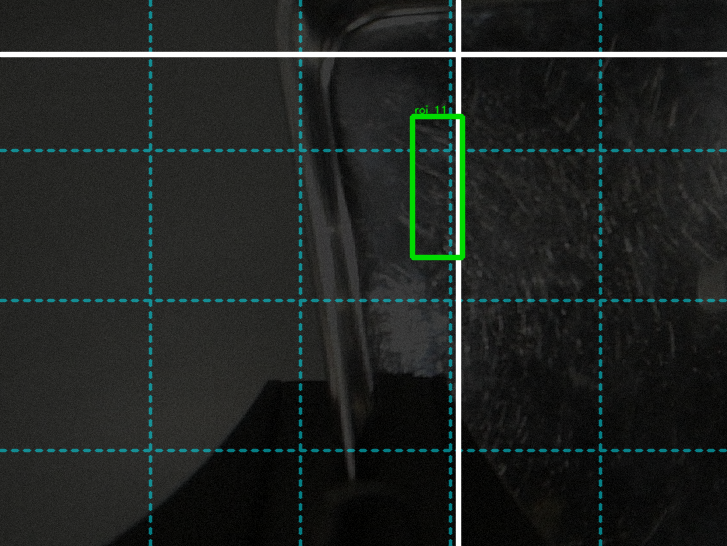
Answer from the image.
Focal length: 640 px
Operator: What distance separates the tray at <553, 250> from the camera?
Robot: 16.6 centimeters.
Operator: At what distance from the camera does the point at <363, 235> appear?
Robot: 16.0 centimeters.
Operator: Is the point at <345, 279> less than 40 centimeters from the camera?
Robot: Yes.
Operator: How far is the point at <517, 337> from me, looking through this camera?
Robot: 16.3 centimeters.
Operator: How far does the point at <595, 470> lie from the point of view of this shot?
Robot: 16.4 centimeters.
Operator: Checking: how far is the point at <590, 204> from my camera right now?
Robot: 16.8 centimeters.
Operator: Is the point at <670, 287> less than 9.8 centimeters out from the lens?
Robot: No.
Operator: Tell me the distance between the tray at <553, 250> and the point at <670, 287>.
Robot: 3.2 centimeters.
